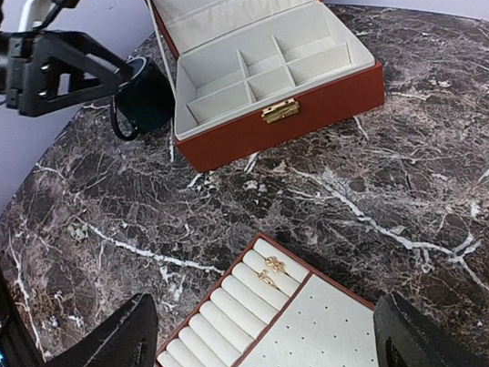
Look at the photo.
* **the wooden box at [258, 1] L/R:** left
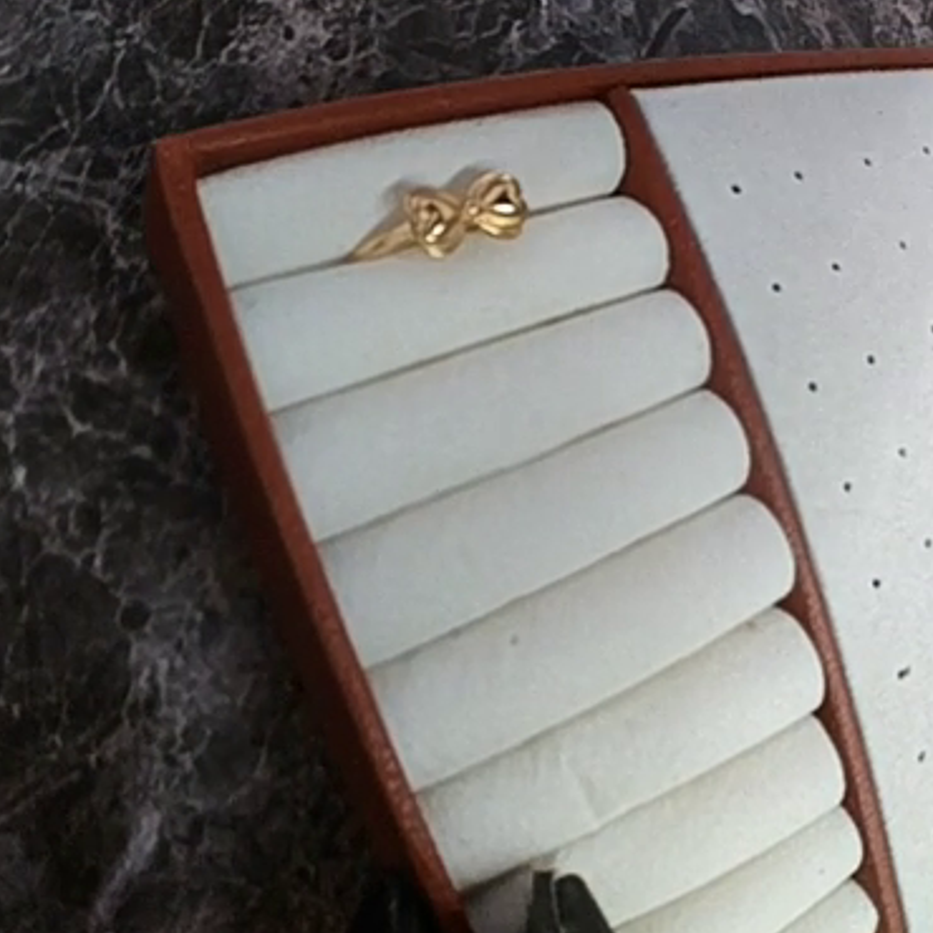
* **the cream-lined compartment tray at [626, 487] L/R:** right
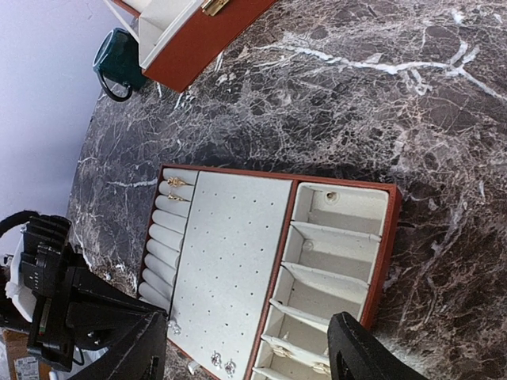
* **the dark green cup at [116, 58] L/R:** left
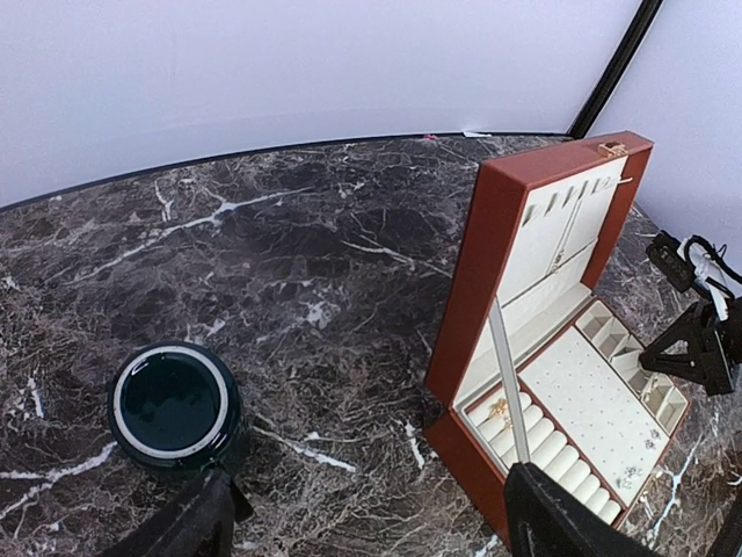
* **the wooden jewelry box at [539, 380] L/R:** right
